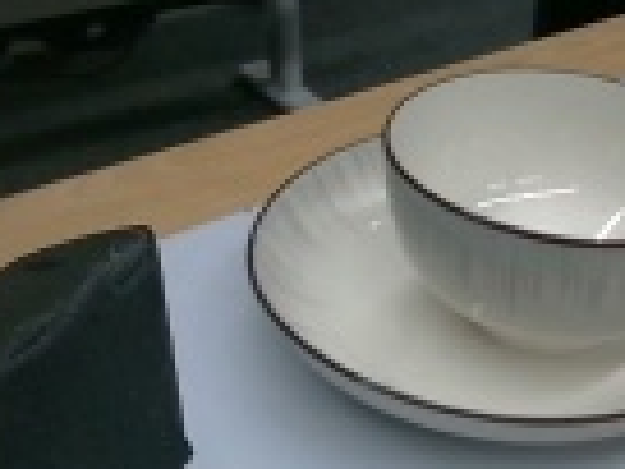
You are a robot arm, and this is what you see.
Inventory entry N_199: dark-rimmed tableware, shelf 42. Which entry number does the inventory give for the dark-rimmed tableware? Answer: The entry number is N_199.
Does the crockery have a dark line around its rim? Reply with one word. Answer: Yes
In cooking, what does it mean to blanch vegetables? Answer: Boil briefly, then cool in ice water
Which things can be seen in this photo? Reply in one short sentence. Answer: There is a white bowl on a white plate, a pale sheet, a wooden table, a dark object at the lower left and a metal leg in the background.
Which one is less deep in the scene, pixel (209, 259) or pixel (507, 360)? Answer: pixel (507, 360)
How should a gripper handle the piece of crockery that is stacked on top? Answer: Grasp it gently by the rim and lift it straight up, since it looks breakable.
